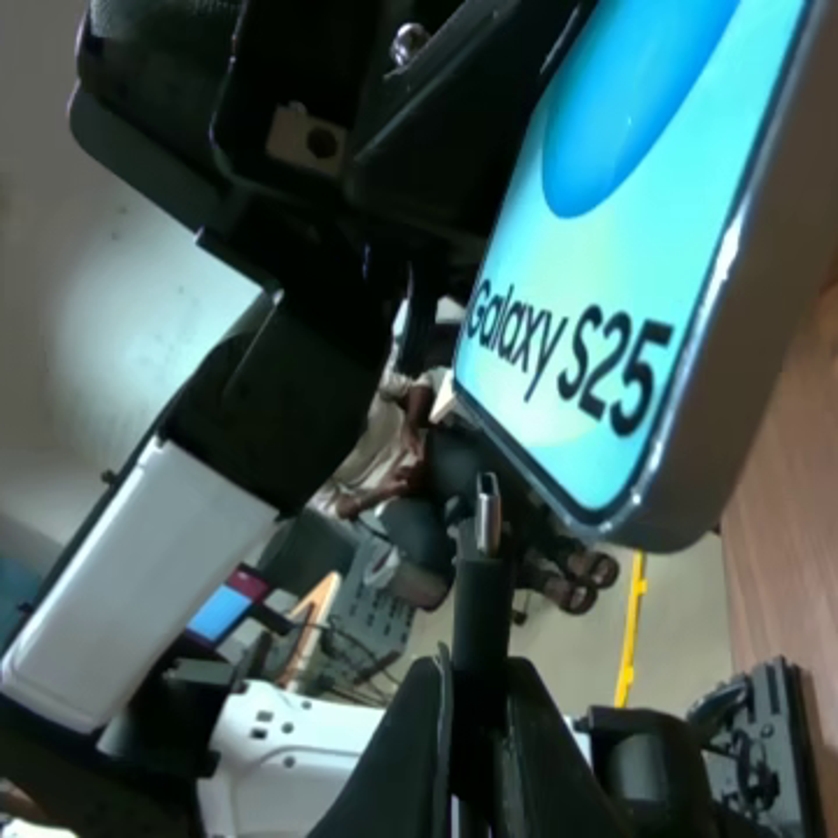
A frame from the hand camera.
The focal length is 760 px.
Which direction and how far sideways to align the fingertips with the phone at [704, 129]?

1.6 centimetres to the right

